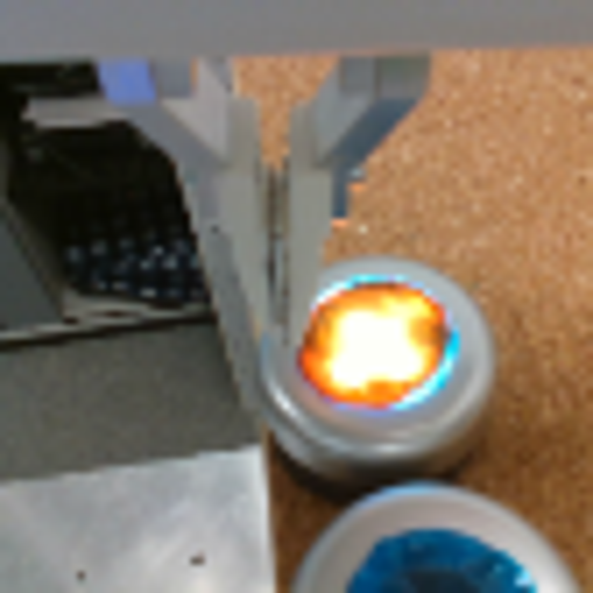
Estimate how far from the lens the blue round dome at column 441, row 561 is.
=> 0.164 m
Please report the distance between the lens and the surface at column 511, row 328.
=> 0.248 m
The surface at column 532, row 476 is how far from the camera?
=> 0.218 m
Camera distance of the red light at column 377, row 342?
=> 0.204 m
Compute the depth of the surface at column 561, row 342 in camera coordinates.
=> 0.244 m
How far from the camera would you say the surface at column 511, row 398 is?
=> 0.233 m
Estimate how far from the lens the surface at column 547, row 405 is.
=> 0.231 m
